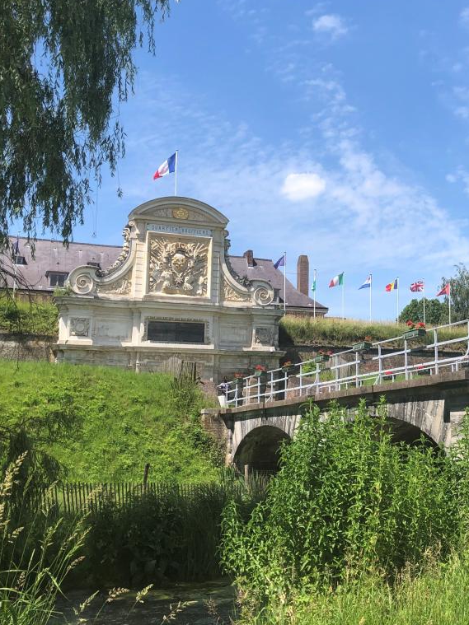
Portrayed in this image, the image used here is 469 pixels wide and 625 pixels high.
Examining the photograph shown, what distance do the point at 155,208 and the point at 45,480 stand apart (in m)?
23.1

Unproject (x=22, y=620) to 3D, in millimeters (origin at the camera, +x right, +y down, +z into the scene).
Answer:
(-1272, 1852, 4080)

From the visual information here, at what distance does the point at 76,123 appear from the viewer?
8059 millimetres

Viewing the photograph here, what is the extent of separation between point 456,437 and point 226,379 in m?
20.7

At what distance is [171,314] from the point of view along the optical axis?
29639 millimetres

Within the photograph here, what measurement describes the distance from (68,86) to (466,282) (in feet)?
164

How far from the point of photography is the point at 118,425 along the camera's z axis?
21.0 metres

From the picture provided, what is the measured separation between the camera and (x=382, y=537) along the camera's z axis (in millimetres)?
7249

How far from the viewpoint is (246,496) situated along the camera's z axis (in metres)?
14.0

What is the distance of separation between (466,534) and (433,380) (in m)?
3.05

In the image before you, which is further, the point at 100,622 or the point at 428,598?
the point at 100,622

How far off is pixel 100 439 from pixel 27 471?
12.3 meters

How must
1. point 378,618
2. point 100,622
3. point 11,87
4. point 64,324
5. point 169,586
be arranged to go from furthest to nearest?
point 64,324
point 169,586
point 100,622
point 11,87
point 378,618

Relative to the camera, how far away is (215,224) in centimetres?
3088

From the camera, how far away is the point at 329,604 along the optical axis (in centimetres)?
583

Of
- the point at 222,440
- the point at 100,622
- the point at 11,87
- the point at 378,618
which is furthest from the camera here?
the point at 222,440

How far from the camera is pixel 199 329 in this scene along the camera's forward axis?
30040 millimetres

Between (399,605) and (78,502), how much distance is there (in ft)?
25.8

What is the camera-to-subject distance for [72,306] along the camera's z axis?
28.5 m

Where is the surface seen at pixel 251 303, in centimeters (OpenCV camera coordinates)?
(79, -41, 3102)

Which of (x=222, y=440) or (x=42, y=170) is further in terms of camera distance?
(x=222, y=440)

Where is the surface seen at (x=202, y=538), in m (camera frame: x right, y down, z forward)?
(-0.57, 4.02, 12.10)

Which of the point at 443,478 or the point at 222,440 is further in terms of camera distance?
the point at 222,440
